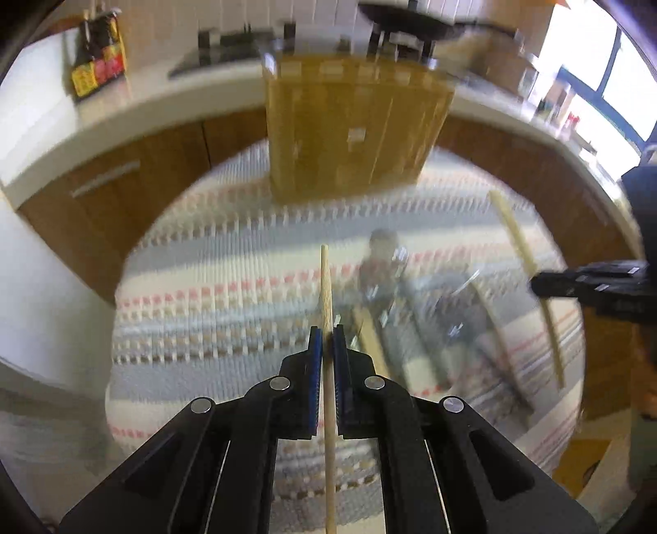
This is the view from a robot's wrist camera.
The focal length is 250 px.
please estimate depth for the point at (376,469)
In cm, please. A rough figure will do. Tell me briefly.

Along the camera's viewing axis, the point at (376,469) is 14 cm out.

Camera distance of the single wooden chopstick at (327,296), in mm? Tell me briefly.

Looking through the camera, the single wooden chopstick at (327,296) is about 146 mm away.

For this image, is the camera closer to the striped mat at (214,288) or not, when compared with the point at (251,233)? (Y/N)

Y

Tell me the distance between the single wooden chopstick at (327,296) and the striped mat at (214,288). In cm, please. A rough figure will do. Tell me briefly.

The single wooden chopstick at (327,296) and the striped mat at (214,288) are 11 cm apart.

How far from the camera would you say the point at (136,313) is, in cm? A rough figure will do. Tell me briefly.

Measured from the camera, the point at (136,313) is 18 cm away.

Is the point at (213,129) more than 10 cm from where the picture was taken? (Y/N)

Y

